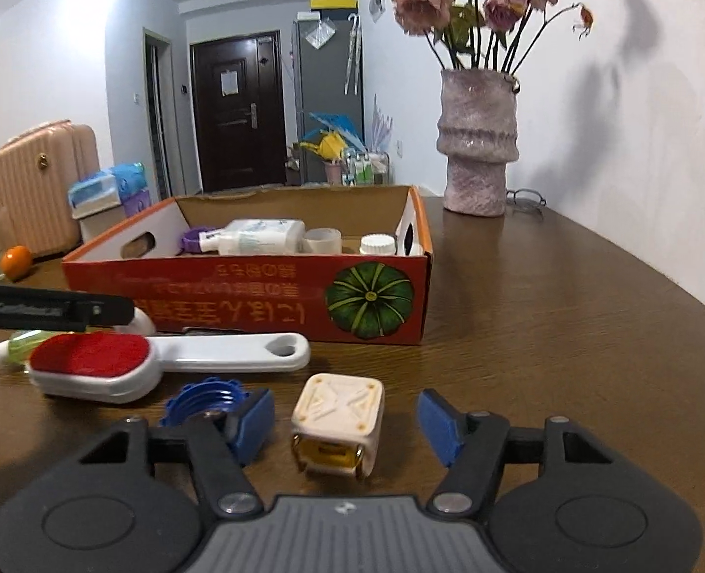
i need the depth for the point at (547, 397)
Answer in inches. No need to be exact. 8
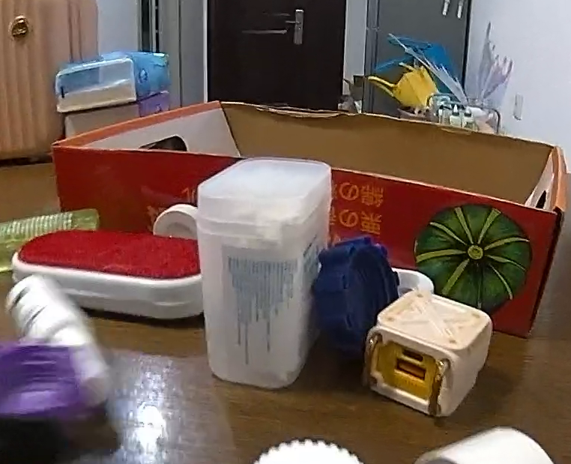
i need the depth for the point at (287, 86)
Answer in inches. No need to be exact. 191
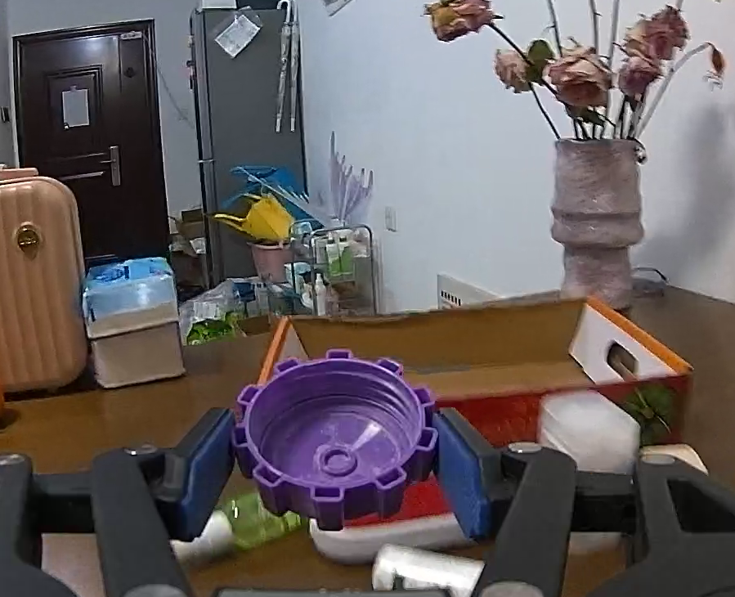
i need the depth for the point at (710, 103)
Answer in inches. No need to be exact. 31
